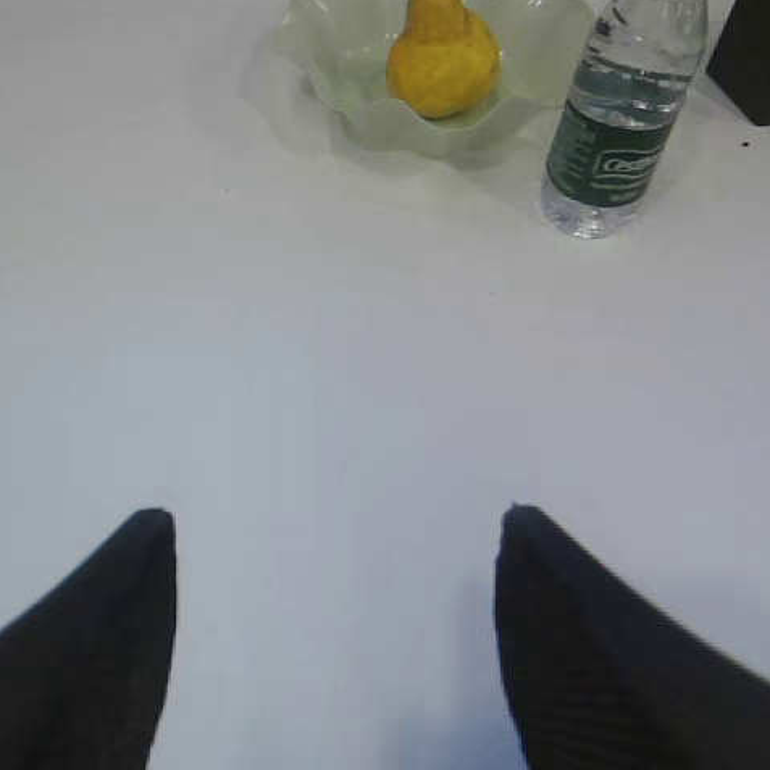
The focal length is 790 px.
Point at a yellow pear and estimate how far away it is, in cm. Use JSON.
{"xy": [441, 57], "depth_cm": 51.6}
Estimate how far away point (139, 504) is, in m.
0.37
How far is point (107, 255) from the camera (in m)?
0.47
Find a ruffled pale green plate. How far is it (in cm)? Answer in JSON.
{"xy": [336, 44], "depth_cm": 58.2}
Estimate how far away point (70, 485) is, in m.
0.38
